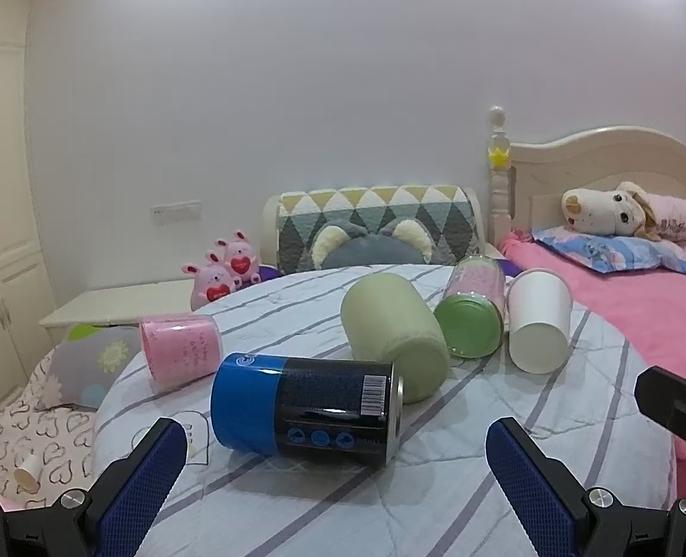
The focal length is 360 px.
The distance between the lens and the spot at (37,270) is 142 cm.
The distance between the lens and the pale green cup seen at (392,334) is 25 cm.
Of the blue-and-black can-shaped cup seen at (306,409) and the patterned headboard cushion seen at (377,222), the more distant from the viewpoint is the patterned headboard cushion.
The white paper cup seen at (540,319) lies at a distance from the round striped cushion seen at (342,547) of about 22 cm.
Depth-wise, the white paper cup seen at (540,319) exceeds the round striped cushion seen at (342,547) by 11 cm.
